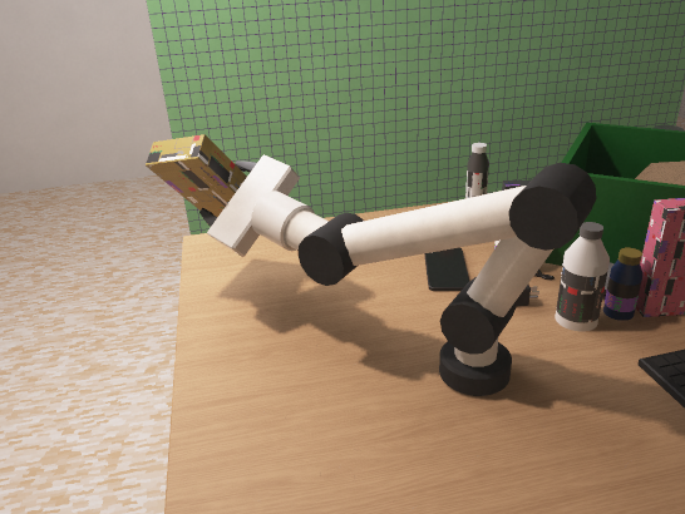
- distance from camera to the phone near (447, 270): 103 centimetres.
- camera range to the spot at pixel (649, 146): 115 centimetres.
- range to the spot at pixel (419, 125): 148 centimetres.
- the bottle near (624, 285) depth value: 86 centimetres.
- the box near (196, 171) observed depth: 87 centimetres.
